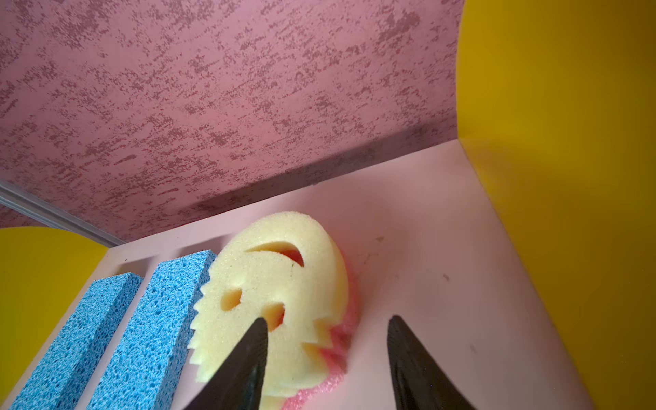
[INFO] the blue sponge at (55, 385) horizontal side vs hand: Left
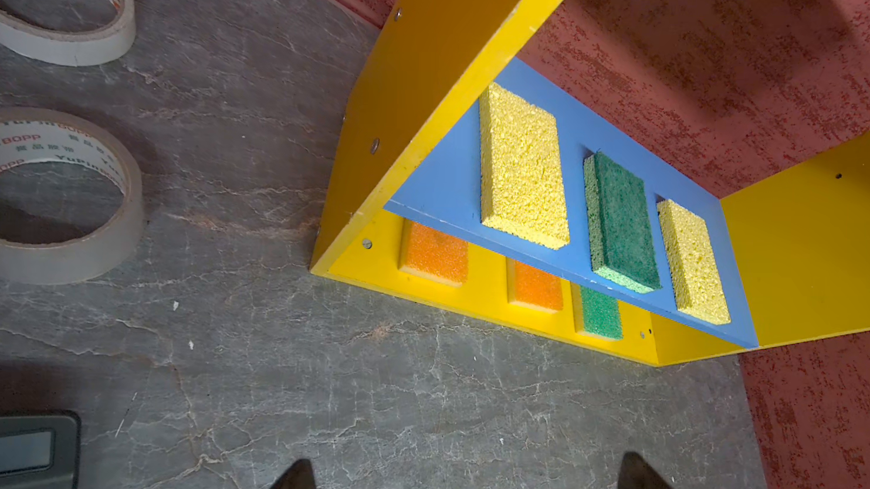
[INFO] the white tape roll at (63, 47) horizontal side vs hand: Left
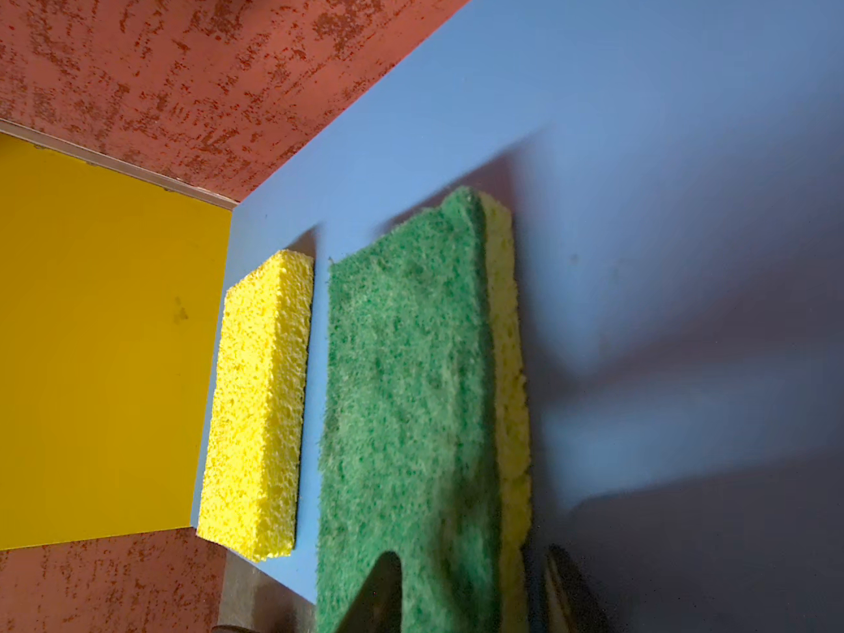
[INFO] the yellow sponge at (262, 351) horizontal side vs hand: Left
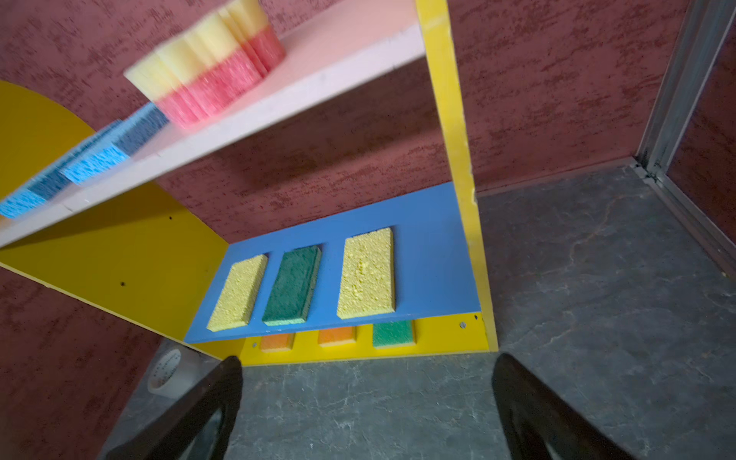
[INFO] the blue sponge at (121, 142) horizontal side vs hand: Left
